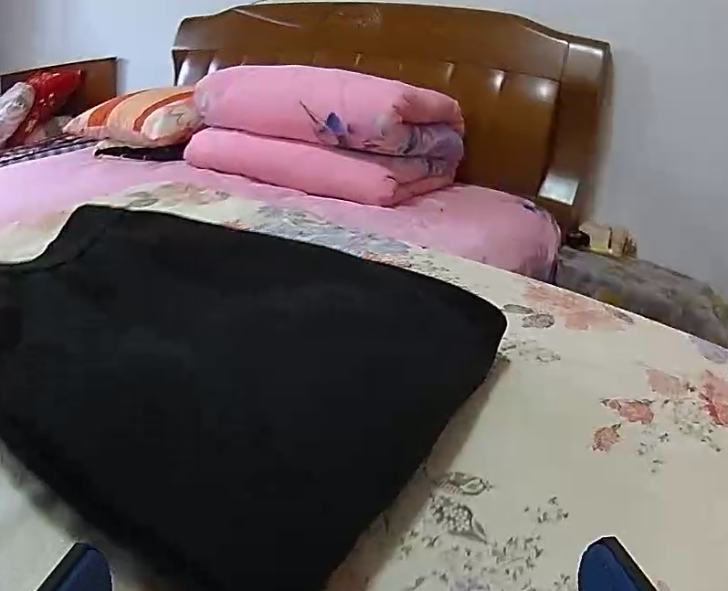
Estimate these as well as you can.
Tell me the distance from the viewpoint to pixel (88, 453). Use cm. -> 19.4 cm
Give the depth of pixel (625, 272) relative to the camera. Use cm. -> 148.4 cm
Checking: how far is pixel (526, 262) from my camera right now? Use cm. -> 126.6 cm
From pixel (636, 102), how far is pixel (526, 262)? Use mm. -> 789 mm
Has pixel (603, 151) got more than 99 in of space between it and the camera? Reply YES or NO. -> NO
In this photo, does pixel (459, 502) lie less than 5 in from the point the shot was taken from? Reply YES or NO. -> NO
